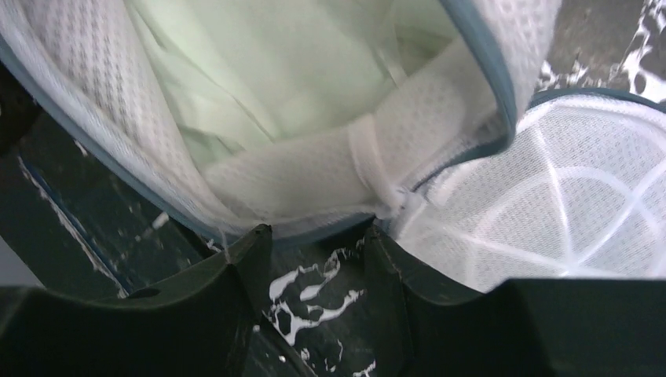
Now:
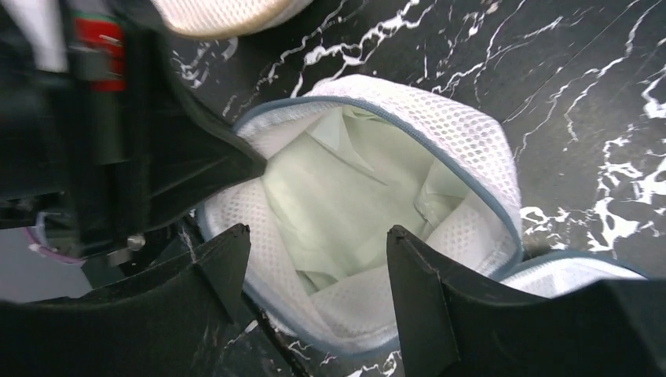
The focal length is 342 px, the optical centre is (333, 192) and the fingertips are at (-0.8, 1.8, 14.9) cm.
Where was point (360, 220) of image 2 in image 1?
[290, 60]
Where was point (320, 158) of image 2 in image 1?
out of view
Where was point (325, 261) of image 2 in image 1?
[232, 119]
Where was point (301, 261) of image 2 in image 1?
[193, 114]
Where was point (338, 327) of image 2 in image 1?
[242, 211]
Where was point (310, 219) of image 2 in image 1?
[214, 49]
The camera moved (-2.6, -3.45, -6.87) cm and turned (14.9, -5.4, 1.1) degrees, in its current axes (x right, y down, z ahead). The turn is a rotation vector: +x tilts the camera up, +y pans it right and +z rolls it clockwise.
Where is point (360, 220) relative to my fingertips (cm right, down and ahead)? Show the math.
Same point in image 1: (290, 60)
Lens distortion: small
Corrected for the turn = (290, 60) rotated by (-14.9, 5.4, -1.1) degrees = (323, 156)
Shift in y = 156 - 220 = -64 px
Pixels from centre = 156 - 192 = -36 px
Depth = (focal length · move down - pixels from centre · move ahead) / shift = (342 · (-3.45) - (-36) · (-6.87)) / (-64) = (-1179.9 - 247.32) / (-64) = -1427.22 / (-64) = 22.3 cm
Right of the camera = (x - centre x) · depth / focal length = (360 - 333) · 22.3 / 342 = 1.8 cm
Down from the camera = (y - centre y) · depth / focal length = (220 - 192) · 22.3 / 342 = 1.8 cm
Offset = (right, down, depth) - fingertips = (1.8, 1.8, 22.3) - (-0.8, 1.8, 14.9) = (2.6, 0.0, 7.4) cm
If I closed now, would that point be between the fingertips? no
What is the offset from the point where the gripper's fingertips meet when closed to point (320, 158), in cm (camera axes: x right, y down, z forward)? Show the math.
Same point in image 1: out of view, so can't triangulate
Depth by eye ≈ 21.9 cm
Right of the camera = (x - centre x) · depth / focal length = (320 - 333) · 21.9 / 342 = -0.8 cm
Down from the camera = (y - centre y) · depth / focal length = (158 - 192) · 21.9 / 342 = -2.2 cm
Offset = (right, down, depth) - fingertips = (-0.8, -2.2, 21.9) - (-0.8, 1.8, 14.9) = (0.0, -4.0, 7.0) cm
If I closed now, would that point be between the fingertips? no
